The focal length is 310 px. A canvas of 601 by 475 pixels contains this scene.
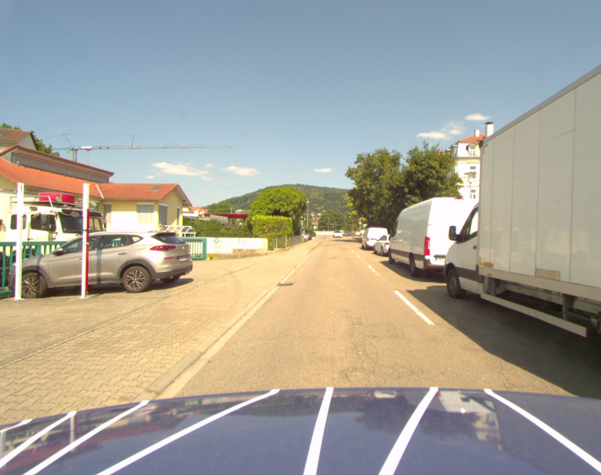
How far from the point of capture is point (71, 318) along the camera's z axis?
6348mm

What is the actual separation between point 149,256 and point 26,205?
6.55 metres

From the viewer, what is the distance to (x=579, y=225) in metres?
3.09

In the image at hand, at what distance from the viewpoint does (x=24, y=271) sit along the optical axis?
857 cm

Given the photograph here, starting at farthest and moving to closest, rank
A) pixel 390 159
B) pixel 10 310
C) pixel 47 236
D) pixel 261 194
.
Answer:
pixel 390 159 > pixel 261 194 > pixel 47 236 > pixel 10 310

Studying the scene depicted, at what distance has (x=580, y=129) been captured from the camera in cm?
309

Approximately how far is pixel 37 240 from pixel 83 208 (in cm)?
198

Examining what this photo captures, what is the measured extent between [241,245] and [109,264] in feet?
44.1

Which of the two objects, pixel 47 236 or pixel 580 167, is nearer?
pixel 580 167

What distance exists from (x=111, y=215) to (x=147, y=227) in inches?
161

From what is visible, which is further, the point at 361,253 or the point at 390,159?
the point at 390,159

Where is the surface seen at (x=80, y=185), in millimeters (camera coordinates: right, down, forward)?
(-23094, -5541, 35310)

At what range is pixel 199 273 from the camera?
1390 cm

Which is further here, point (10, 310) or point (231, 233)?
point (231, 233)

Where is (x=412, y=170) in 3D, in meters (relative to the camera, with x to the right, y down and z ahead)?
(9.41, -5.58, 24.62)

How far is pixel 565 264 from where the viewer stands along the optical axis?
3249 mm

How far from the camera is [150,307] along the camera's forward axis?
705 centimetres

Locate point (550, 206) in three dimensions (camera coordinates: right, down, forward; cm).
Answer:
(313, -39, 354)

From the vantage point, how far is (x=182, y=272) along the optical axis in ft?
29.4

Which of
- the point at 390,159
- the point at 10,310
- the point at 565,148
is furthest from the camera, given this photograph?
the point at 390,159

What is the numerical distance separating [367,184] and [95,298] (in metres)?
36.2

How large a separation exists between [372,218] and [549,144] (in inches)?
1691

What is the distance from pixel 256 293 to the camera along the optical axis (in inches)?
347
